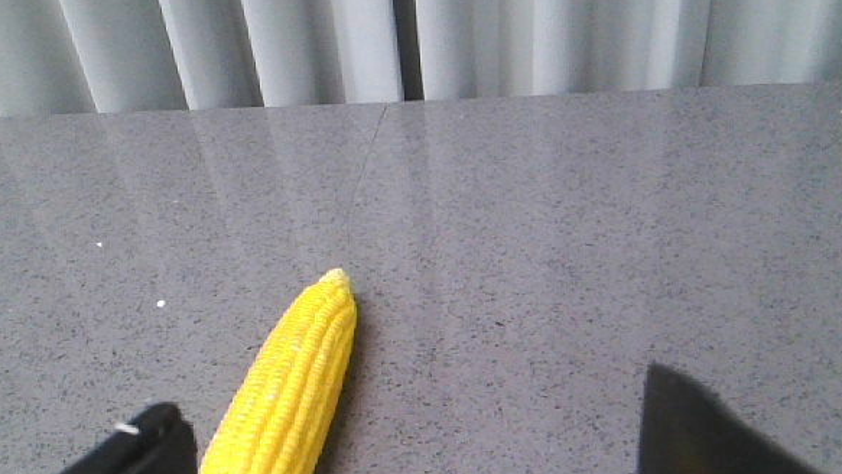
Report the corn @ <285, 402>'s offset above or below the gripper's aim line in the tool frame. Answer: 4.4 in down
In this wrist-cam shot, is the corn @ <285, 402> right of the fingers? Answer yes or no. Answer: no
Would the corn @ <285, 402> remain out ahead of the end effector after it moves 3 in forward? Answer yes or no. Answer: yes
